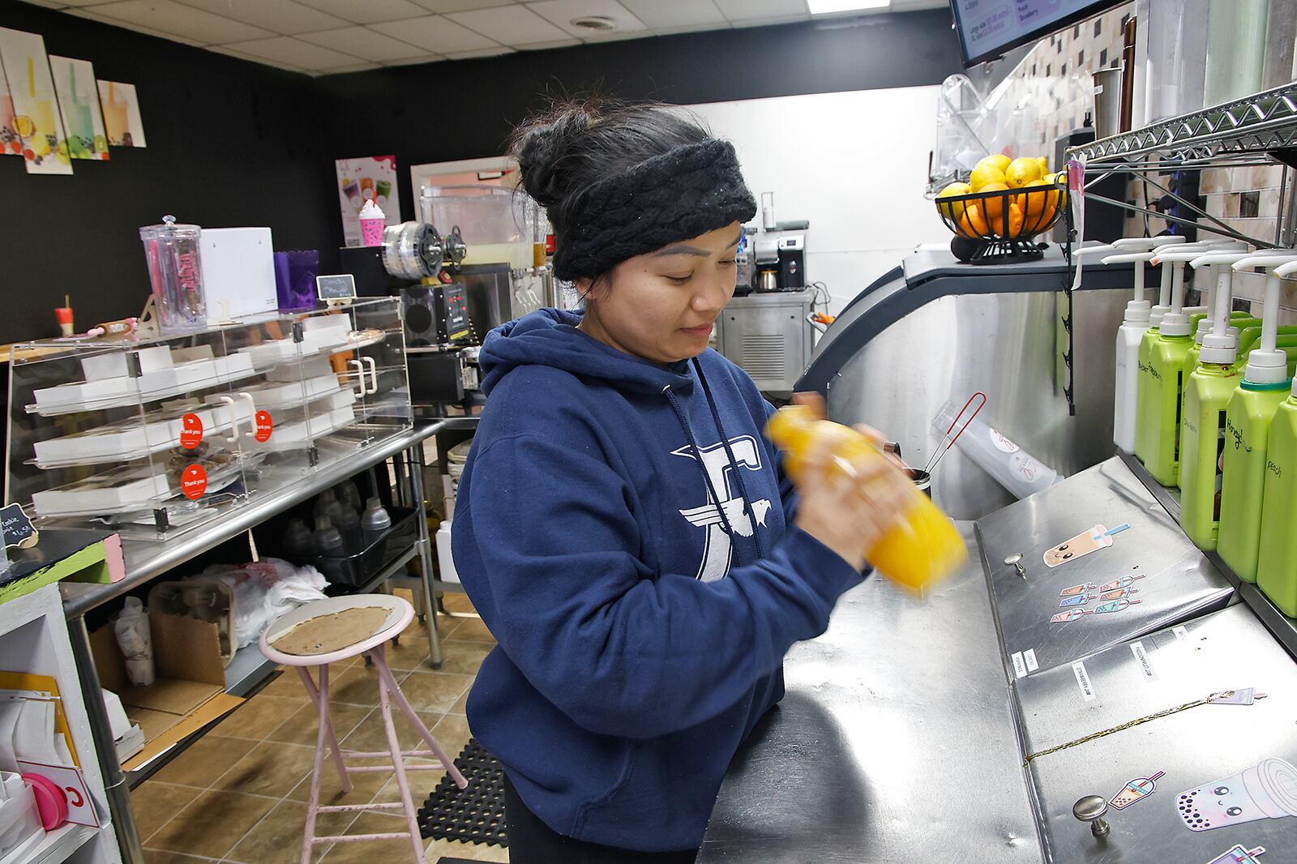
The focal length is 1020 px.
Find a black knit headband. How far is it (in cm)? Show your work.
Location: (652, 207)
Edges: (554, 254), (738, 168)
Span in pixels = √((738 - 554)² + (254 - 168)²) = 203 px
True span ≈ 23.4 cm
Depth = focal length × true span / span in pixels = 1020 × 23.4 / 203 = 117.6 cm
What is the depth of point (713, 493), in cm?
127.0
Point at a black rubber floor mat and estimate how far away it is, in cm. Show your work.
Location: (468, 801)
Edges: (443, 860), (490, 754)
Span in pixels = √((490 - 443)² + (860 - 754)²) = 116 px
True span ≈ 28.8 cm
Depth = focal length × true span / span in pixels = 1020 × 28.8 / 116 = 253.2 cm
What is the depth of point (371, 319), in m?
3.026
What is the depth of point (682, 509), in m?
1.239
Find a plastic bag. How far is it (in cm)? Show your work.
Location: (135, 643)
Edges: (129, 597), (142, 686)
Span in pixels = √((142 - 129)² + (686 - 597)²) = 90 px
True span ≈ 21.1 cm
Depth = focal length × true span / span in pixels = 1020 × 21.1 / 90 = 239.1 cm
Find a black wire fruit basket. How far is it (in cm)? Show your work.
Location: (1004, 220)
Edges: (947, 227), (1065, 209)
Span in pixels = √((1065 - 947)² + (227 - 209)²) = 119 px
True span ≈ 21.8 cm
Depth = focal length × true span / span in pixels = 1020 × 21.8 / 119 = 186.9 cm
